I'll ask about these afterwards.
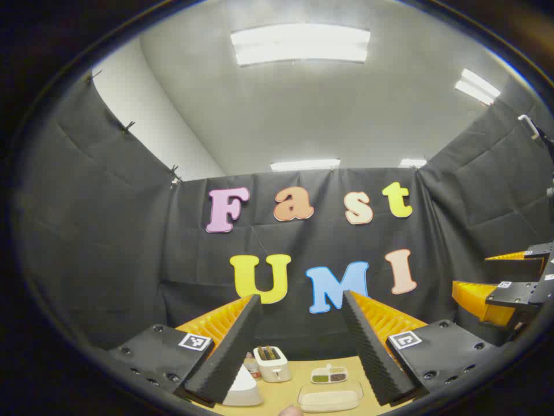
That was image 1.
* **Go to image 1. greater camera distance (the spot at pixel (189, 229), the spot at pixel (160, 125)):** the spot at pixel (160, 125)
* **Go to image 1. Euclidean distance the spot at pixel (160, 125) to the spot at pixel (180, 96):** 0.58 meters
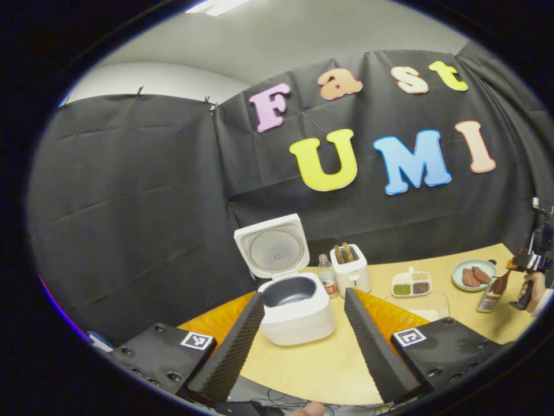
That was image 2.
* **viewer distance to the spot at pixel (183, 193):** 0.99 meters
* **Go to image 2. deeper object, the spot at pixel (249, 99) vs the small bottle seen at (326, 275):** the spot at pixel (249, 99)
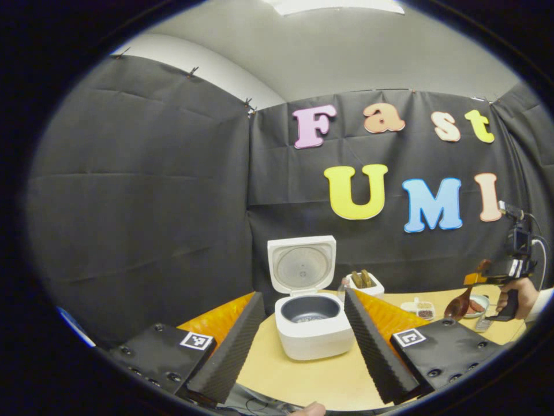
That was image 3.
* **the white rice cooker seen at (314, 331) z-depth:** 0.38 meters
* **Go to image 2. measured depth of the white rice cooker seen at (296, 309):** 0.45 meters
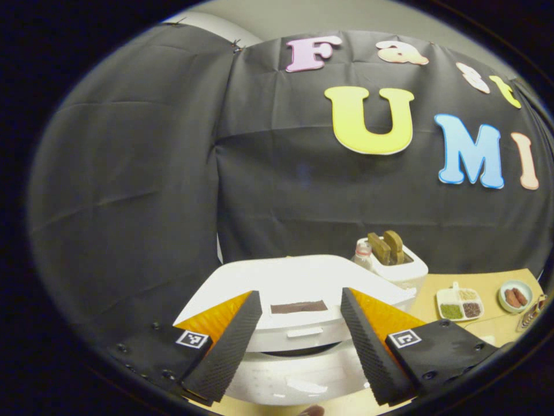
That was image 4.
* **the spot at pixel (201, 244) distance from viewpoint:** 0.65 meters
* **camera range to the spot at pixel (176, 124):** 0.49 meters
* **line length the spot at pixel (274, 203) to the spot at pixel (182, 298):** 0.55 meters
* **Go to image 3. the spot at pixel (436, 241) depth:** 0.71 meters
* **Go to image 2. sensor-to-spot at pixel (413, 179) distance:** 0.71 meters
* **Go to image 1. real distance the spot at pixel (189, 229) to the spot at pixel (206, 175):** 1.81 meters
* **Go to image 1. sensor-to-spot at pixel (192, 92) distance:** 1.76 meters
